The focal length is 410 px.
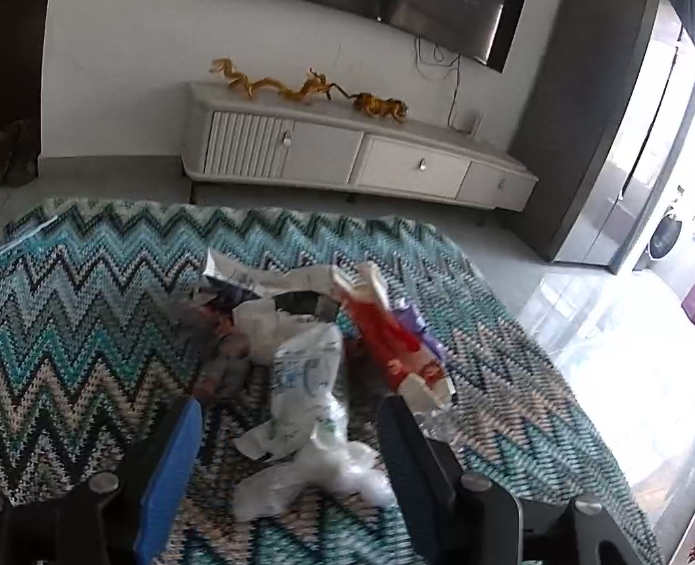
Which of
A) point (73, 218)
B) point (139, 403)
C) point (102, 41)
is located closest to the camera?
point (139, 403)

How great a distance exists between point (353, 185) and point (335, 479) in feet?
4.920

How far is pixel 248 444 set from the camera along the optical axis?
0.812ft

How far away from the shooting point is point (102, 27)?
104.3cm

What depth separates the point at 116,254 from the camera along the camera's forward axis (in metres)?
0.352

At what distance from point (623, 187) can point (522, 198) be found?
27.76 inches

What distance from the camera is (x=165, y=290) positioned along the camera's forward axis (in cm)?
33.9

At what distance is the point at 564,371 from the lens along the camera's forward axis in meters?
1.309

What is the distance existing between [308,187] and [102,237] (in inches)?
54.67

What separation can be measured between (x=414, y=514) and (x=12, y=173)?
69.78 inches

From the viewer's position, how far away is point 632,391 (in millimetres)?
1384

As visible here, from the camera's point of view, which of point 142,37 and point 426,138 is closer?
point 142,37

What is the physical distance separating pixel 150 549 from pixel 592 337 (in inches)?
77.02

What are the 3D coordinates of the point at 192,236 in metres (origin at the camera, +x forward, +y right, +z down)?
(0.416, -0.167, -0.051)

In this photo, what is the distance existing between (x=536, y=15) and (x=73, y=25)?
2.280 metres

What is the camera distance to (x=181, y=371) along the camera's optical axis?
0.277 metres

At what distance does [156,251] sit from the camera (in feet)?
1.238

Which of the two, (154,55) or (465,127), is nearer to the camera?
(154,55)

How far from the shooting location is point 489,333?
0.451 m

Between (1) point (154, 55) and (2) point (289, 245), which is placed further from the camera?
(1) point (154, 55)

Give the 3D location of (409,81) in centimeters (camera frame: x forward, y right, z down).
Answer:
(174.1, 32.1, -94.7)

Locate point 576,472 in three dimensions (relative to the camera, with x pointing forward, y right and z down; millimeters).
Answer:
(316, 231, 178)

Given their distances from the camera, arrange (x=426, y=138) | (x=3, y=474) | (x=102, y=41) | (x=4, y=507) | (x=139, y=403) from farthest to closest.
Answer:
(x=426, y=138)
(x=102, y=41)
(x=139, y=403)
(x=3, y=474)
(x=4, y=507)
